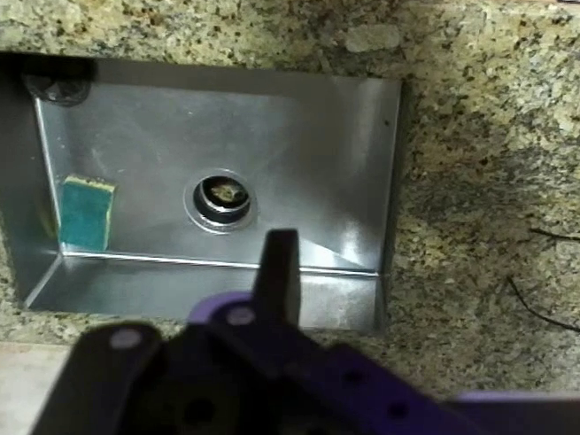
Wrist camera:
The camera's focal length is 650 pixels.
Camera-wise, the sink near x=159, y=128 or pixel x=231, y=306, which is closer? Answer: pixel x=231, y=306
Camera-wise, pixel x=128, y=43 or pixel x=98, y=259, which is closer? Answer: pixel x=128, y=43
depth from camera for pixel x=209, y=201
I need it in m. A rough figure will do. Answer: 1.02 m
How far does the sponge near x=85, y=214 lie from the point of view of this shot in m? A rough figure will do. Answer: 1.05 m
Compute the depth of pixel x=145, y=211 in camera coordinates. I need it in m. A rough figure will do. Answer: 1.04 m
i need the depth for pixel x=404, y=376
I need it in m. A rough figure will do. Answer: 0.95 m
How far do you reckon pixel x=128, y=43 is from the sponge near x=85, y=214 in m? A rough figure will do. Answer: 0.38 m
